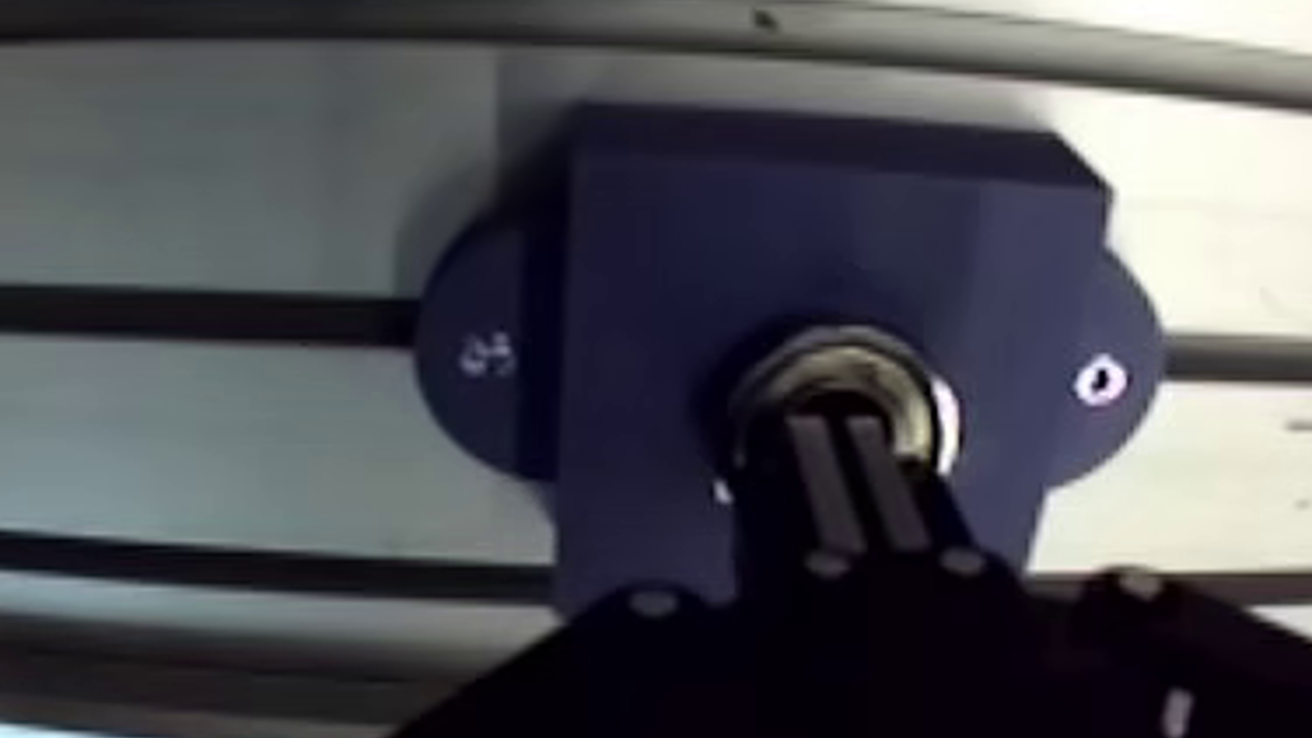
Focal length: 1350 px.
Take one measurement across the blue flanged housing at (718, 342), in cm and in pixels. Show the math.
True span ≈ 11.5 cm
Edges: (419, 375), (1146, 296)
Span in pixels = √((1146 - 419)² + (375 - 296)²) = 731 px
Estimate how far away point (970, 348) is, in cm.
18.3
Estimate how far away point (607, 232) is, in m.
0.176
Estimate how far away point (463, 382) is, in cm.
20.4
